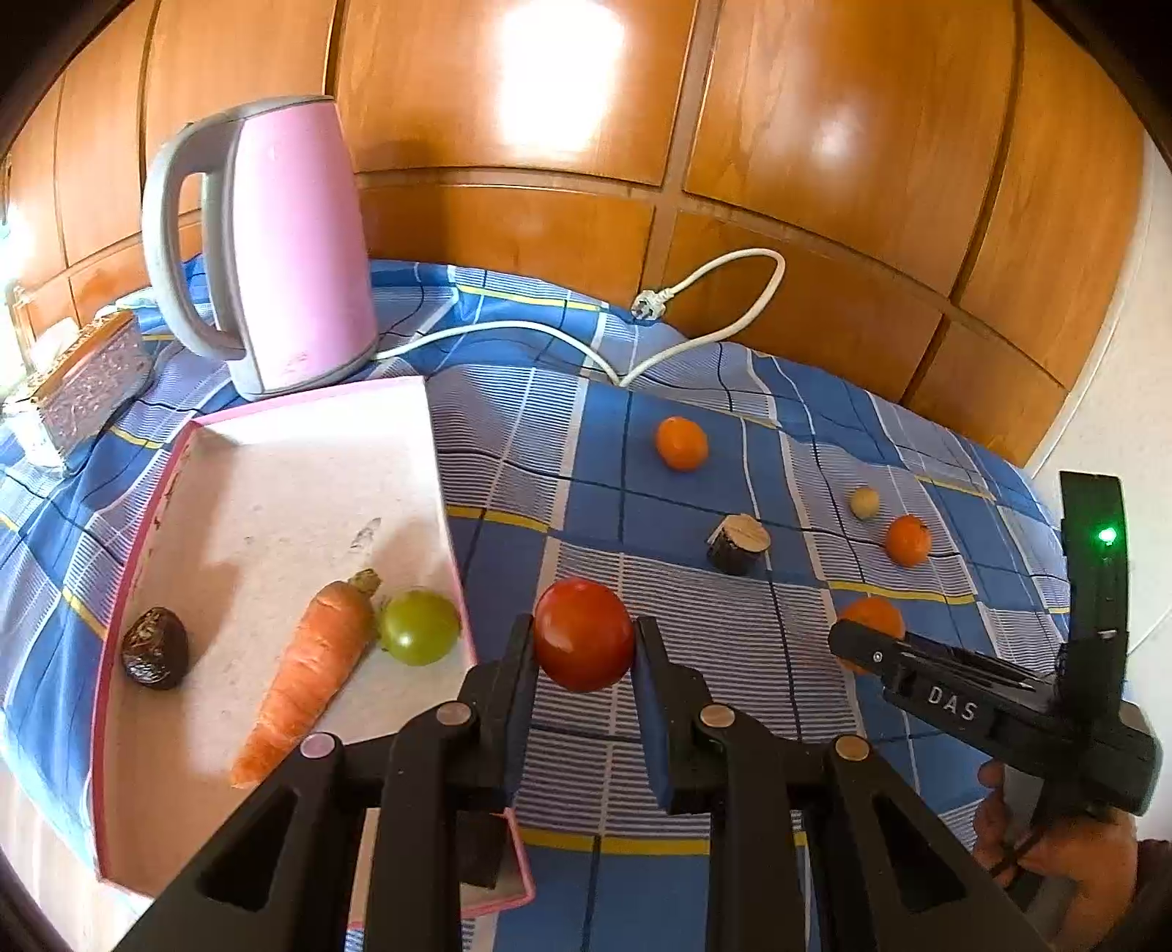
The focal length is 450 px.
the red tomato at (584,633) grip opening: 0.025 metres
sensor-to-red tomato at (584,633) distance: 0.106 metres
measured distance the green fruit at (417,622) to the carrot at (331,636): 0.037 metres
